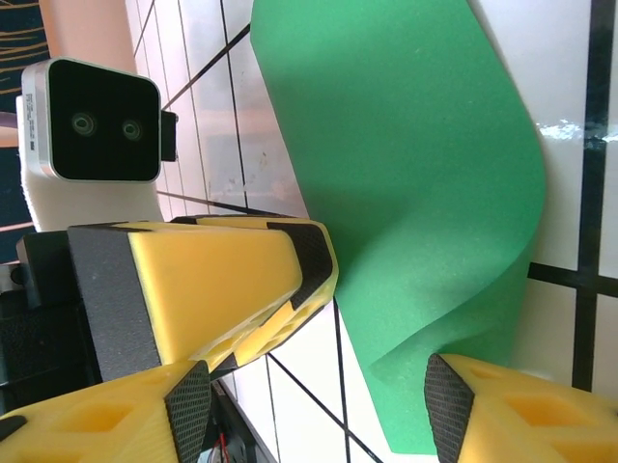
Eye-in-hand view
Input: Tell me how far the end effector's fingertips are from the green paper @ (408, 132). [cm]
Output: roughly 7.3 centimetres
